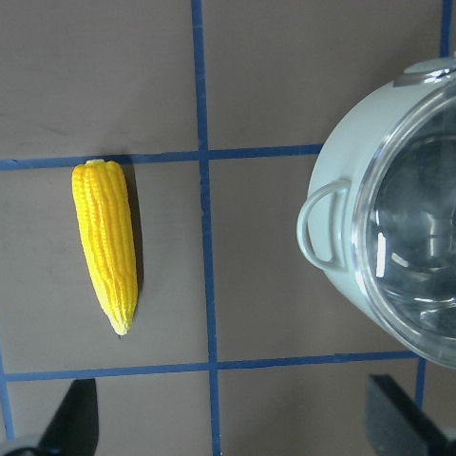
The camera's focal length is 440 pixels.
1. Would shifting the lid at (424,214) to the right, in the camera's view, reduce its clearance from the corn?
no
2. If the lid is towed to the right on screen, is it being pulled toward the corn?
no
